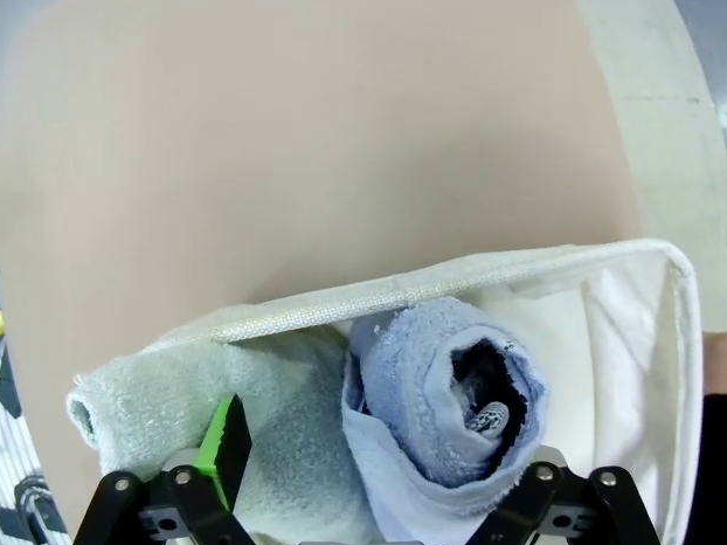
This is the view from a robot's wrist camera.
### Given the spot at pixel column 690, row 240 and the spot at pixel column 413, row 164, return the one farther from the camera. Reply in plain English.
The spot at pixel column 690, row 240 is further away.

### Does the spot at pixel column 307, row 504 lie beyond 9 inches of the camera? (Y/N)
N

### What is the depth value of the spot at pixel column 521, row 94 in inches? Reply in plain English.
The spot at pixel column 521, row 94 sits about 11.1 inches away.

### How far from the camera would you say the spot at pixel column 179, row 425 is in inches? Reply in plain English.
It's 4.4 inches away.

